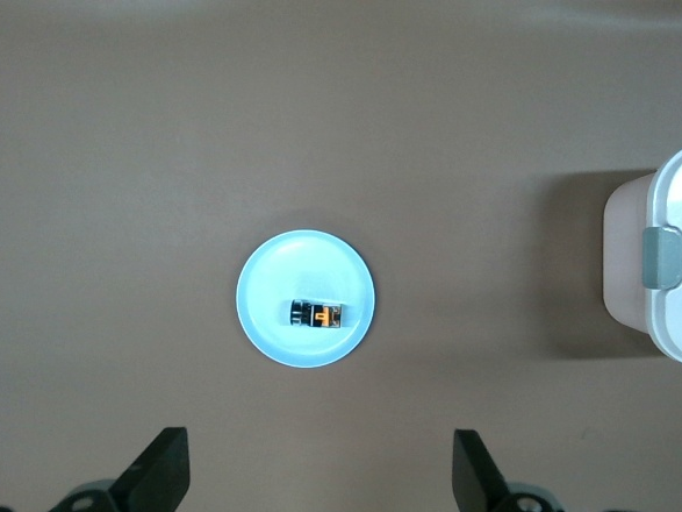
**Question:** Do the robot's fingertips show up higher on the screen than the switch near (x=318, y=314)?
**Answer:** no

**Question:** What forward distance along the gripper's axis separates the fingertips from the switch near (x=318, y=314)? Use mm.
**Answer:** ~425mm

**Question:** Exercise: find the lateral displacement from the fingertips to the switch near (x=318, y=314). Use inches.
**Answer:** left by 1.2in

